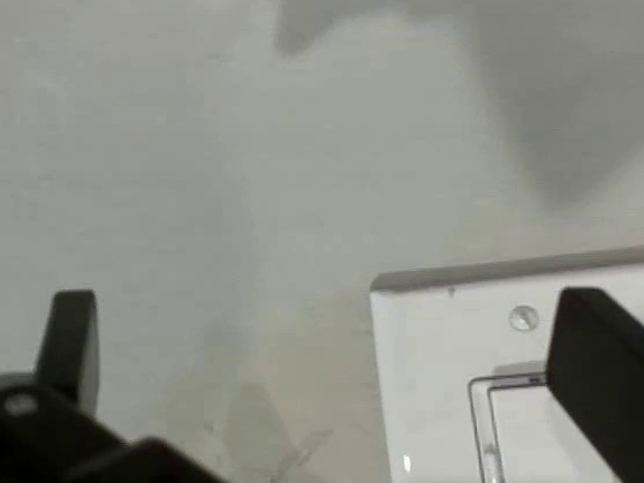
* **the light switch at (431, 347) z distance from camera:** 9.3 in
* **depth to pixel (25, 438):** 4.1 in
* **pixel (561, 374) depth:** 6.6 in
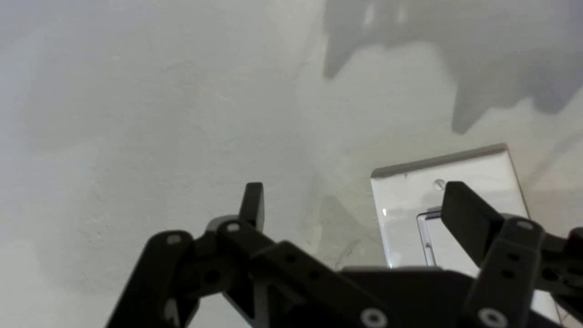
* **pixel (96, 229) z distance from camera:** 12.0 in
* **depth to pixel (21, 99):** 14.6 in
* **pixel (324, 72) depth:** 9.5 in
